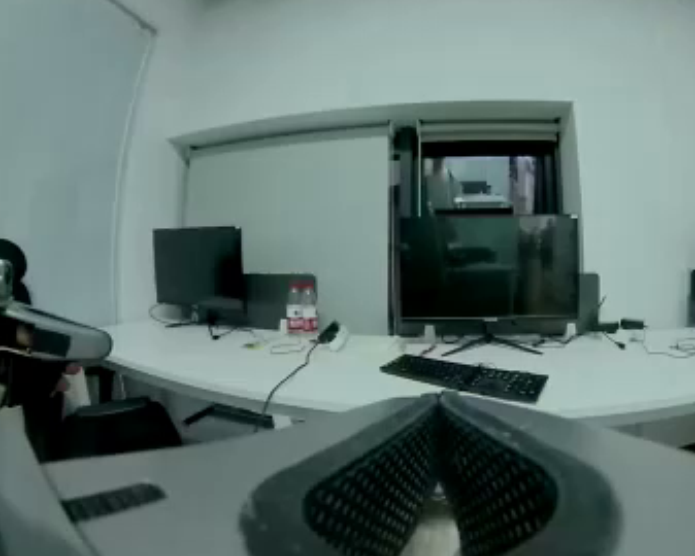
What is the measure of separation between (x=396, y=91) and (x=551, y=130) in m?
0.765

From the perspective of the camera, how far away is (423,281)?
1.003m

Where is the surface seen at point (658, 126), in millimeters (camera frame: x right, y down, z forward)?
(1326, -658, 808)

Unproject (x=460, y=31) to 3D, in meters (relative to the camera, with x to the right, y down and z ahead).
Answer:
(0.454, -1.140, 1.103)

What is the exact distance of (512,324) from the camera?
3.388ft

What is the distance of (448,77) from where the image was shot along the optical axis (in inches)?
44.75

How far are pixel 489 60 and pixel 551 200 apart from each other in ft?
2.432

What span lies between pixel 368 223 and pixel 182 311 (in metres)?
1.077

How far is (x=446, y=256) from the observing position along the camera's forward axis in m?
0.969

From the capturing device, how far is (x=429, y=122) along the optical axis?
133.1 cm

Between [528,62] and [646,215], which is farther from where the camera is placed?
[528,62]

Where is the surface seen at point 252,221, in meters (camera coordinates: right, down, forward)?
(-0.498, -0.284, 1.648)

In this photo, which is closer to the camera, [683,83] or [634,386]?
[634,386]

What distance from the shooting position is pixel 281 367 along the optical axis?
945 mm

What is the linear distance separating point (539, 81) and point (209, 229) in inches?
61.35

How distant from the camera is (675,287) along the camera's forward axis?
2.760 feet

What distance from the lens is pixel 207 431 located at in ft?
6.443

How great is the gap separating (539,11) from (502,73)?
1.451ft

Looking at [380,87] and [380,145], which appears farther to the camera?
[380,145]

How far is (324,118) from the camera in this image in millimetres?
1404

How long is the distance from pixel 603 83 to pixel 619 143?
0.994 ft
